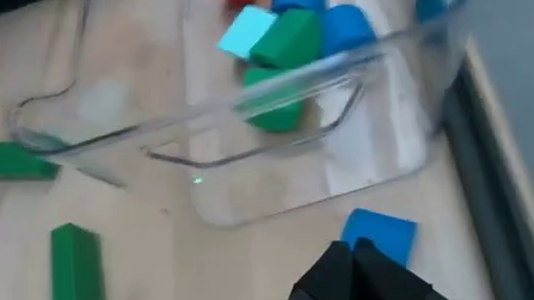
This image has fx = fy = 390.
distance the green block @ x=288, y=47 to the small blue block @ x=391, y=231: 123 mm
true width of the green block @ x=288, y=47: 36 mm
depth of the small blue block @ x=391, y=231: 171 mm
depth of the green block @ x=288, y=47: 222 mm
